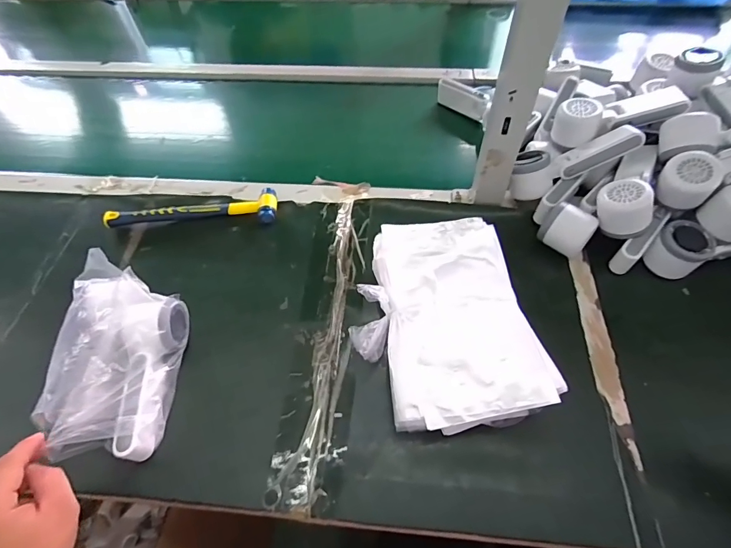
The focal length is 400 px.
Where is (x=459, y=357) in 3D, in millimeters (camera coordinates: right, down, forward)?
(95, 84, 408)

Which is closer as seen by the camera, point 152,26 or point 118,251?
point 118,251

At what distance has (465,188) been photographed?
1.997ft

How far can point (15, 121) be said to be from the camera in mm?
1513

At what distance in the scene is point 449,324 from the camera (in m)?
0.425

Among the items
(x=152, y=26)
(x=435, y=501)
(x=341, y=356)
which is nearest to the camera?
(x=435, y=501)

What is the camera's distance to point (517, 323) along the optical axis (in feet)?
1.446

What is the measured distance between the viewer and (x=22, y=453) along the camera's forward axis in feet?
1.092

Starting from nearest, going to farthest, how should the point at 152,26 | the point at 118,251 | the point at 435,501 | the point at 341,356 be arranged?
the point at 435,501 < the point at 341,356 < the point at 118,251 < the point at 152,26

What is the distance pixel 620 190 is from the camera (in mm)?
497

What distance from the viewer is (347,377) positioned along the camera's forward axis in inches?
17.88

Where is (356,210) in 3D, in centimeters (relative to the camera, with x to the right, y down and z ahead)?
(-1.2, -9.2, 58.3)

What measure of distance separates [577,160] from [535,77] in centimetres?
17.1

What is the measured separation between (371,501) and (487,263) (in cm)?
28.2

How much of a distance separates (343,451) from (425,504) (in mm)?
93

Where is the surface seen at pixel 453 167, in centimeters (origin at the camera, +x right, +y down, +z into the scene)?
(14.1, -17.0, 64.9)

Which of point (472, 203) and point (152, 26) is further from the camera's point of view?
point (152, 26)

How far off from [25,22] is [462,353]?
6.609 feet

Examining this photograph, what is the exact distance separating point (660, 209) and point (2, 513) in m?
0.735

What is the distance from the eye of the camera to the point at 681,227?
49.1 cm

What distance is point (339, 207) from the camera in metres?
0.605

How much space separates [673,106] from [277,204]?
55.7 cm

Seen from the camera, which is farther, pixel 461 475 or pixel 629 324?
pixel 629 324
